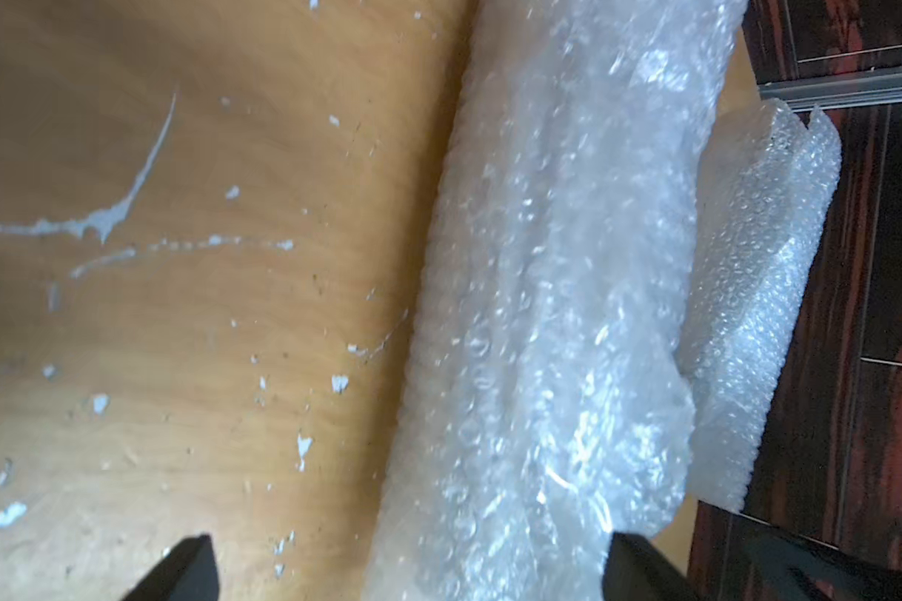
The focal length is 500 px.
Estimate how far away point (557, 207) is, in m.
0.179
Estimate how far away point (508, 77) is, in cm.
19.1
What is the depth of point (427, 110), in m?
0.226
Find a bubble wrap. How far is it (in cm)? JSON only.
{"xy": [539, 457], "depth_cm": 17.1}
